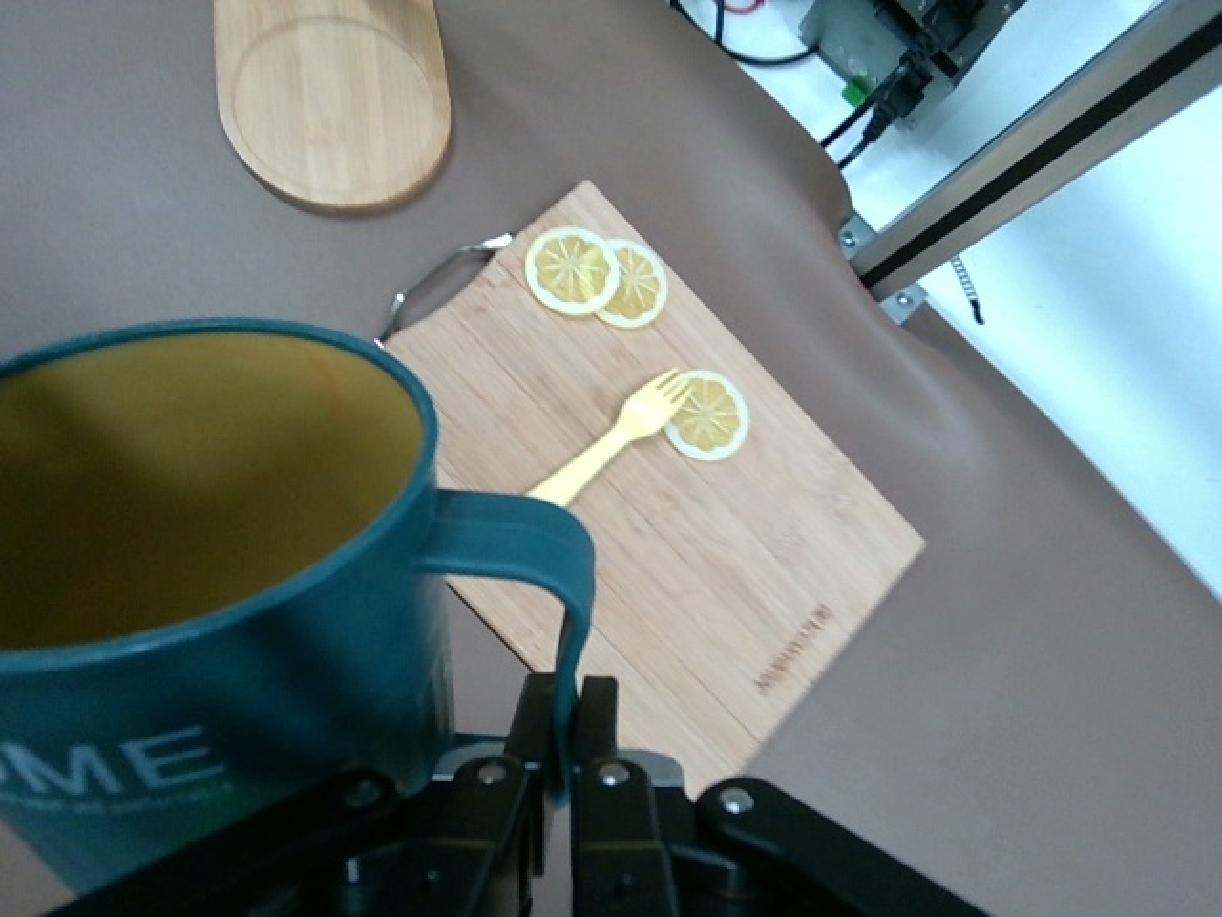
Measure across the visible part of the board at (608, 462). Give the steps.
Real size ≈ 32.4 cm
Edge pixels: (454, 296), (813, 682)
Size in pixels = √((813 - 454)² + (682 - 296)²) = 527 px
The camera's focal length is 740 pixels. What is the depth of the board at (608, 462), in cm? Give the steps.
Depth = focal length · real size / size in pixels = 740 · 32.4 / 527 = 45.5 cm
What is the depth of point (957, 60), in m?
0.51
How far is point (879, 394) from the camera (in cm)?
50.9
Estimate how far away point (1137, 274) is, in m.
0.61
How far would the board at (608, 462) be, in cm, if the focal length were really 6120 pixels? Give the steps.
Depth = focal length · real size / size in pixels = 6120 · 32.4 / 527 = 376.3 cm
